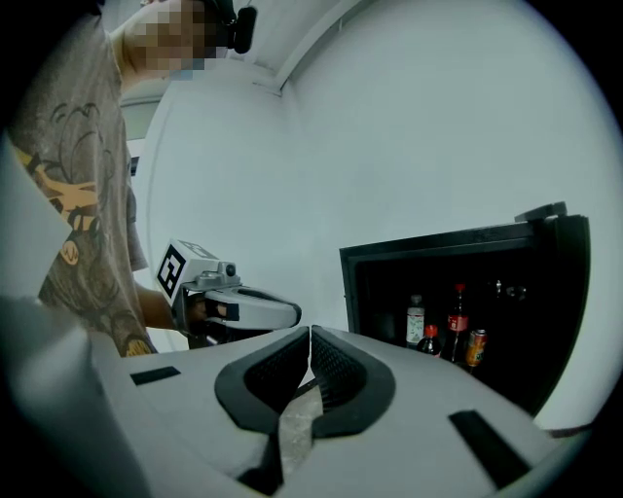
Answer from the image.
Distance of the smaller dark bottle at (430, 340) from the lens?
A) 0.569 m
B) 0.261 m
B) 0.261 m
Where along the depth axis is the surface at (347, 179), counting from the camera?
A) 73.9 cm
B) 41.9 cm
A) 73.9 cm
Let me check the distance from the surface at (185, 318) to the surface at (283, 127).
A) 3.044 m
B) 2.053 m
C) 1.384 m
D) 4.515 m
C) 1.384 m
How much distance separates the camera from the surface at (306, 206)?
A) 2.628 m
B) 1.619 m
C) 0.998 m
C) 0.998 m
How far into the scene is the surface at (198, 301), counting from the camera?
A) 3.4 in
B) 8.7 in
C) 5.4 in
C) 5.4 in
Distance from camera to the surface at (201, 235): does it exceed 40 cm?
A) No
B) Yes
B) Yes
